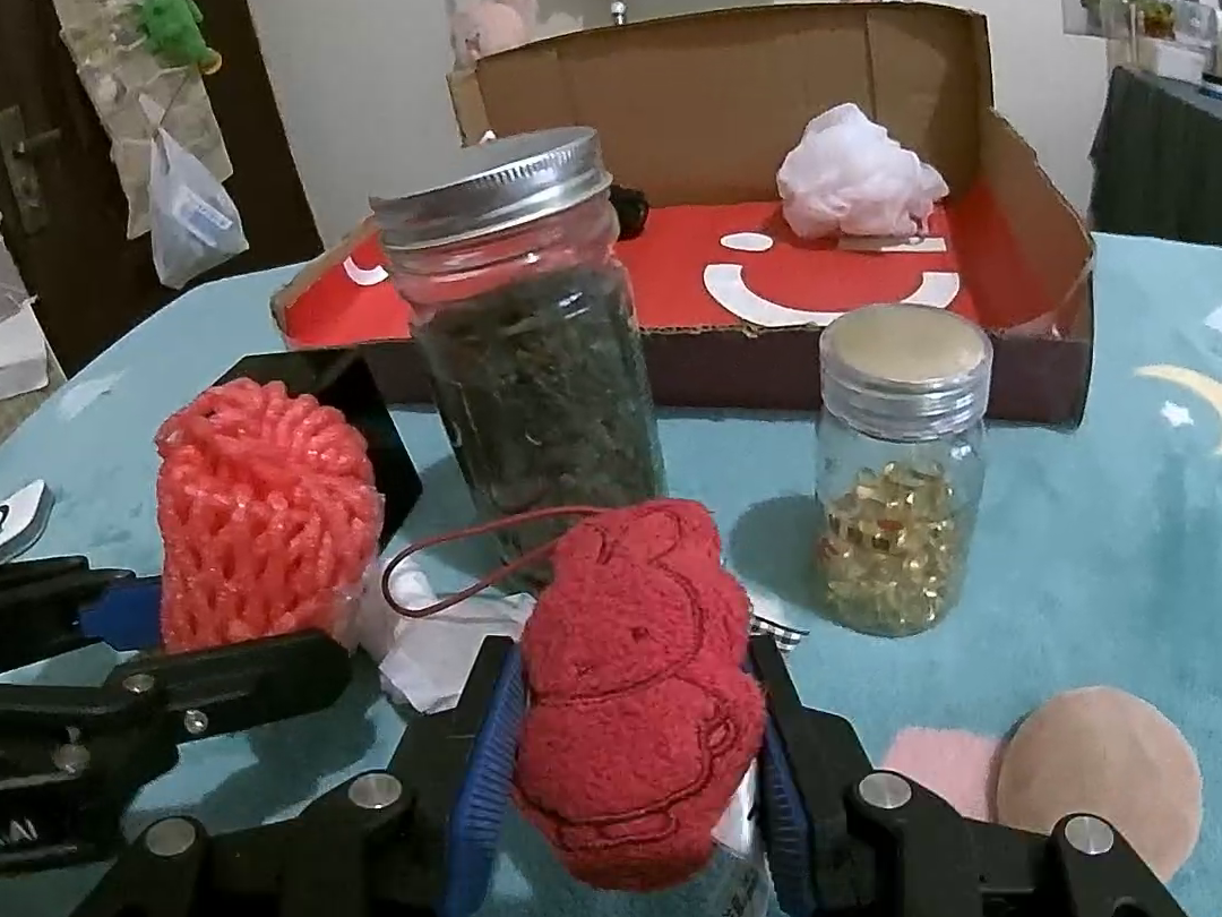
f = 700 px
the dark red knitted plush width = 35mm
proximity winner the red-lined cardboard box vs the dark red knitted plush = the dark red knitted plush
